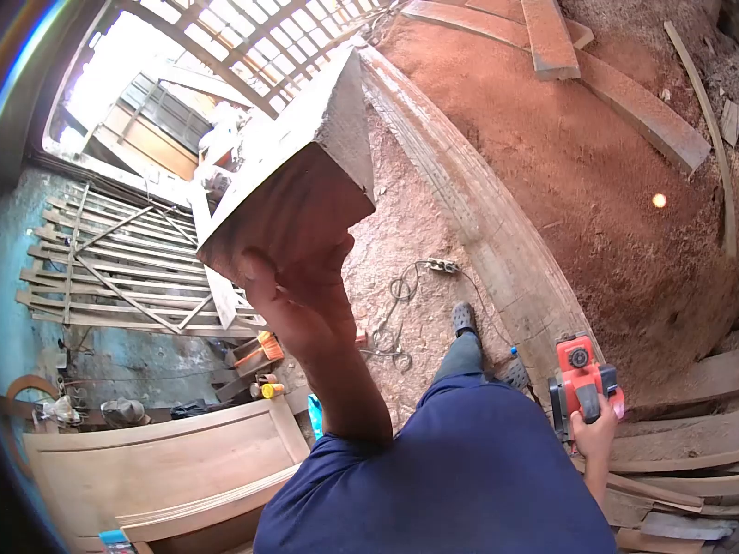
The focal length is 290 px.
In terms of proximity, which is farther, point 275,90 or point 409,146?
point 275,90

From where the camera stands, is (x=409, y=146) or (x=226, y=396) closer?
(x=409, y=146)

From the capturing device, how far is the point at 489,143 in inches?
32.09

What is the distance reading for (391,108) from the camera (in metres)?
0.92

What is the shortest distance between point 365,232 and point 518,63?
1.34m

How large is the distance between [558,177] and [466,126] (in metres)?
0.40

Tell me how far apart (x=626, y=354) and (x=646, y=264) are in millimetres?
410

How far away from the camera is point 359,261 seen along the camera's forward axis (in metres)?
1.79

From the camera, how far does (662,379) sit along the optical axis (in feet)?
1.95

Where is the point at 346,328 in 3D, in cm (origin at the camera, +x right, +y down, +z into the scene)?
(-2.2, 4.7, 25.5)

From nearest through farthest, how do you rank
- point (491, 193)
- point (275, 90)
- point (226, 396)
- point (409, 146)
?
1. point (491, 193)
2. point (409, 146)
3. point (226, 396)
4. point (275, 90)

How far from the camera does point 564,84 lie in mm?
524

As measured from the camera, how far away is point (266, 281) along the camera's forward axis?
17.3cm

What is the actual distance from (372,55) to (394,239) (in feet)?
3.52

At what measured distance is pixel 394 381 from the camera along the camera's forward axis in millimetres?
1579

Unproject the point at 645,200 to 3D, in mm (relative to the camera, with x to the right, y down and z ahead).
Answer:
(721, -210, 466)

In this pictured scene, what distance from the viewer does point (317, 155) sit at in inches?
5.01

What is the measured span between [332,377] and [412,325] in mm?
1358

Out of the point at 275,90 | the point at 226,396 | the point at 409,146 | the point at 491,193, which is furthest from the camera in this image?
the point at 275,90

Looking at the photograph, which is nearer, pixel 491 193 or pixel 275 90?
pixel 491 193

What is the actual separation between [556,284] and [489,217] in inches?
9.36

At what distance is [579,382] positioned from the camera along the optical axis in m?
0.40

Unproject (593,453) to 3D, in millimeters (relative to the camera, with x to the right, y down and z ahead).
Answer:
(352, 295, 287)
